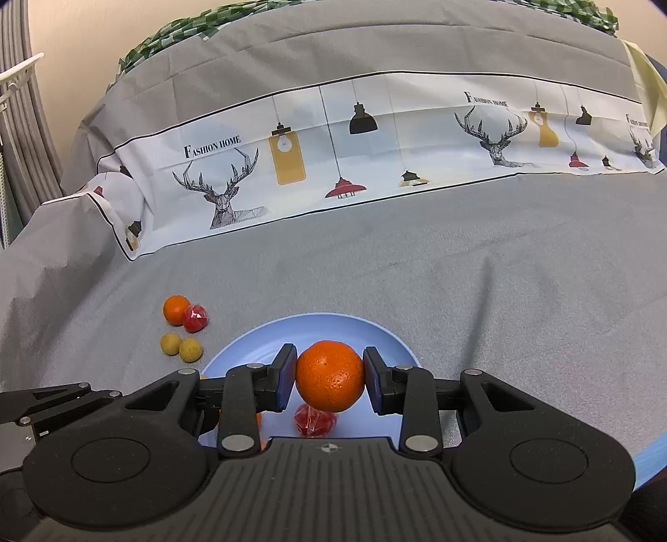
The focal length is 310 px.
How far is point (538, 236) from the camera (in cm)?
37.6
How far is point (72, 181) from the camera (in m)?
0.618
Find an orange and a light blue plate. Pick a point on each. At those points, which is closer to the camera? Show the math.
Orange: pixel (329, 369), depth ≈ 12.5 cm
Light blue plate: pixel (260, 345), depth ≈ 29.6 cm
Depths: 12.5 < 29.6
Answer: orange
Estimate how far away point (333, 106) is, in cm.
56.9
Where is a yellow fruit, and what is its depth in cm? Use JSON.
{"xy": [170, 343], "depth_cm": 31.6}
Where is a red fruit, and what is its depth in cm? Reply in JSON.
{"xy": [195, 319], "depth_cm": 34.3}
